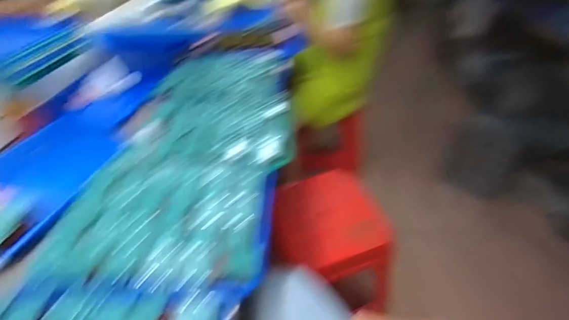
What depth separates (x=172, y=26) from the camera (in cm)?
118.7

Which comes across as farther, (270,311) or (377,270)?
(377,270)

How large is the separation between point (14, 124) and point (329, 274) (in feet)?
3.201

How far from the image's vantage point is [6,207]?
497mm

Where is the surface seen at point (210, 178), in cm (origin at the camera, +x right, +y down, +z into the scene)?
(-13.3, 3.3, 52.8)

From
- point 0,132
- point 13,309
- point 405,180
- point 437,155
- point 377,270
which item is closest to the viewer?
point 13,309

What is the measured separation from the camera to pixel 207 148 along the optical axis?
58.8cm

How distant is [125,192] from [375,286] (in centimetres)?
78.3

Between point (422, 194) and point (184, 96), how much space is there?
149.8 cm

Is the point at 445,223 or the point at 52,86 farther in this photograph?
the point at 445,223

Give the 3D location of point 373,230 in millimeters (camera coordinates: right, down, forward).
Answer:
(276, 218, 917)

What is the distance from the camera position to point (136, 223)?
0.454m

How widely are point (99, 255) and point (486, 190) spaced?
1482mm

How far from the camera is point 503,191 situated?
1246 millimetres

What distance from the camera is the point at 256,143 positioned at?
22.97 inches

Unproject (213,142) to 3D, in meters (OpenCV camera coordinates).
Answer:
(-0.145, -0.037, 0.602)

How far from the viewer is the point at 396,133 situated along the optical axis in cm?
174.2

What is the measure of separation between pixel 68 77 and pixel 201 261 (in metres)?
0.738

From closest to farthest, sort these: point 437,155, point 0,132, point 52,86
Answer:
1. point 0,132
2. point 52,86
3. point 437,155

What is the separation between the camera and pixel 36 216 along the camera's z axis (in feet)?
1.620

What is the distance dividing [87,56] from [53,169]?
1.241ft

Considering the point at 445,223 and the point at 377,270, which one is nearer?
the point at 377,270

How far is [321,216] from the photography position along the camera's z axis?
1040 millimetres
